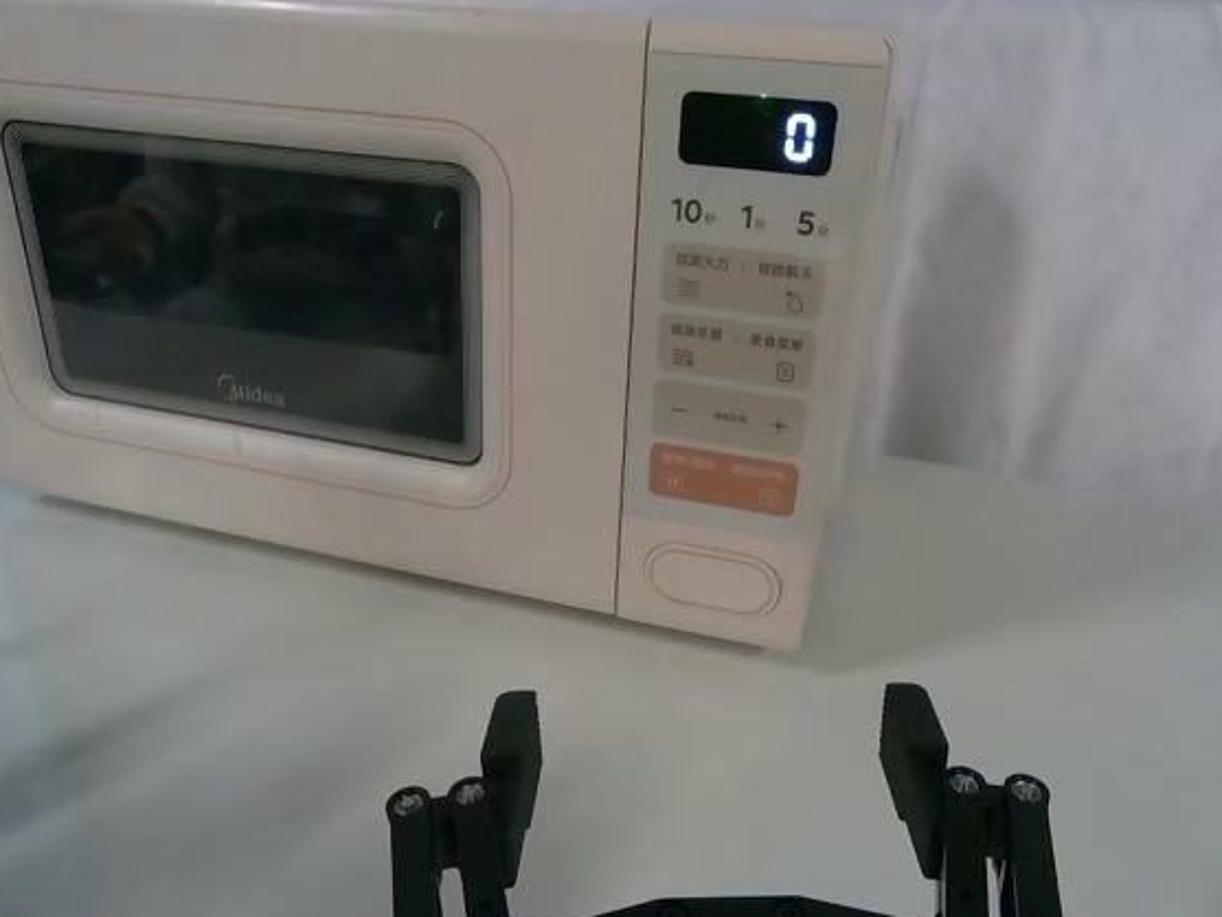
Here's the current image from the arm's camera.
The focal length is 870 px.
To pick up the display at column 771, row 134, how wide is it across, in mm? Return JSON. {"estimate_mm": 24}
